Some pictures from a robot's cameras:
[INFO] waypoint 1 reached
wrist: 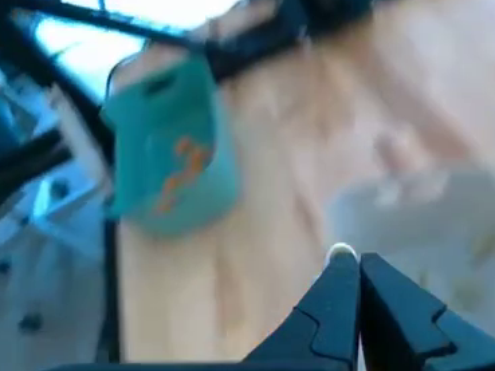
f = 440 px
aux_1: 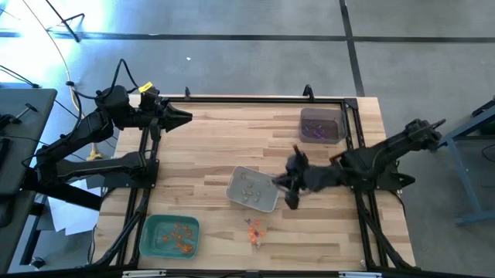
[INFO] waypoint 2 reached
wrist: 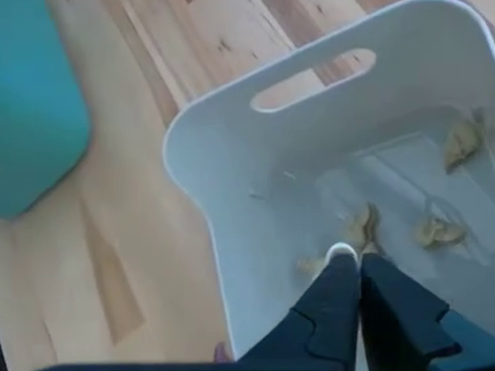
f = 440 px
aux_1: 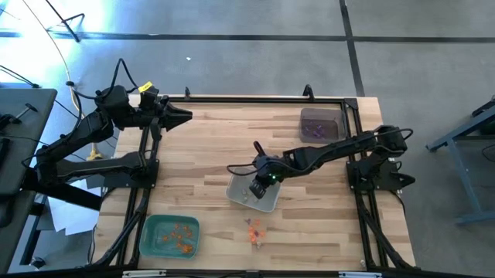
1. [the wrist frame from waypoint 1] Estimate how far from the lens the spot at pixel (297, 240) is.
17.2 inches
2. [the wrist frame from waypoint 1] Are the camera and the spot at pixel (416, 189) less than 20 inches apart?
yes
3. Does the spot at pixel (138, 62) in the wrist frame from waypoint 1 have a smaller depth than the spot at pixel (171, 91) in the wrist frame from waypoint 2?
no
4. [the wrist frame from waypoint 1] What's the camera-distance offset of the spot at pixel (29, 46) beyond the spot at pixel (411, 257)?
7.1 inches
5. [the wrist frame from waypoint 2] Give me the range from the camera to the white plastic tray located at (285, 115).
8.4 inches
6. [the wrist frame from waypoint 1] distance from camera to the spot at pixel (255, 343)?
15.6 inches
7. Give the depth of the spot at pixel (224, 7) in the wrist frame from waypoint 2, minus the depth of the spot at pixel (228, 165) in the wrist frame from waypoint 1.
-6.8 inches
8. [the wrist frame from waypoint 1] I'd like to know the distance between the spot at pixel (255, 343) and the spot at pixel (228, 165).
7.3 inches
